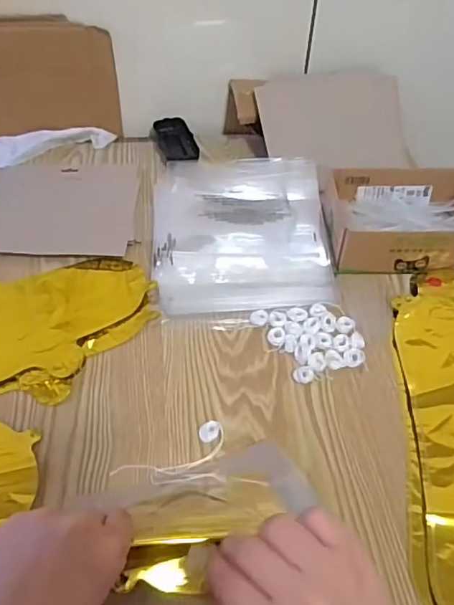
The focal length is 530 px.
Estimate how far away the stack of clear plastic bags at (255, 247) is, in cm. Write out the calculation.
Edges: (152, 236), (326, 236)
Actual span ~ 22.5 cm
Apparent span = 326 - 152 = 174 px
Depth = focal length * actual span / apparent span = 530 * 22.5 / 174 = 68.5 cm
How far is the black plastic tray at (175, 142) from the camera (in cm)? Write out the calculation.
Edges: (152, 139), (195, 139)
Actual span ~ 6.6 cm
Apparent span = 195 - 152 = 43 px
Depth = focal length * actual span / apparent span = 530 * 6.6 / 43 = 81.3 cm
